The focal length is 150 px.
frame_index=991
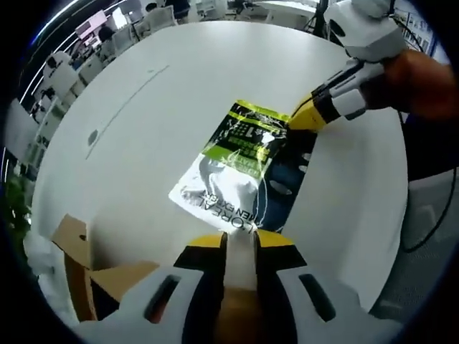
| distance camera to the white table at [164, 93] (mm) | 233 |
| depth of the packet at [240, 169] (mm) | 165 |
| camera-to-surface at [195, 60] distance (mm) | 276 |
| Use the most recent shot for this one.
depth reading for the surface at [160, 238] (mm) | 141 |
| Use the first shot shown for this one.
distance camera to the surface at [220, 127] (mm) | 189 |
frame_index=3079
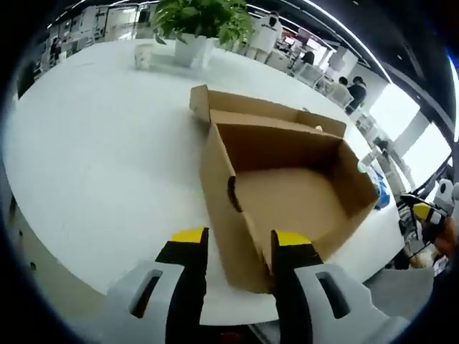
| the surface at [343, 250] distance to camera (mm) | 209 |
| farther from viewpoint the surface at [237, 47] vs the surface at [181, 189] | surface at [237, 47] |
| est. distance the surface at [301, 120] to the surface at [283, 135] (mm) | 221 |
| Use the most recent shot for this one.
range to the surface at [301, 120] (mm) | 378 |
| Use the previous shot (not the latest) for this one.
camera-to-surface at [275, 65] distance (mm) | 243 |
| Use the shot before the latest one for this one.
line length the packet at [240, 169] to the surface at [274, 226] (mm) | 71 |
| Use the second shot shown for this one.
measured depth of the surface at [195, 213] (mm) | 173 |
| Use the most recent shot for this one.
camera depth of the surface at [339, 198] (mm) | 279 |
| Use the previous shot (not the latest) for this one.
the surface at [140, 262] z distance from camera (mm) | 129 |
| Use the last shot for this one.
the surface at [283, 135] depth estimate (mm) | 205 |
